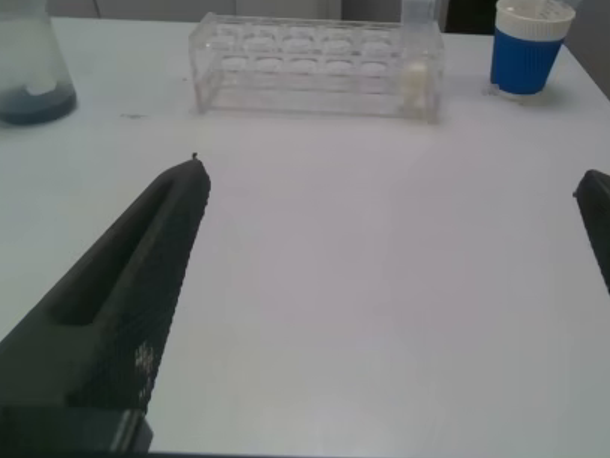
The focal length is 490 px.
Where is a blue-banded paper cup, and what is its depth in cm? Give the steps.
Position in the image: (533, 18)
Edge pixels: (493, 42), (560, 48)
Size in pixels = sqrt((560 - 493)^2 + (48 - 42)^2) = 67 px
Actual size ≈ 6.6 cm
Distance = focal length * actual size / size in pixels = 490 * 6.6 / 67 = 48.3 cm
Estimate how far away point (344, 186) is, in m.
0.396
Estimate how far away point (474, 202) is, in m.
0.386
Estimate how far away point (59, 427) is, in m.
0.060
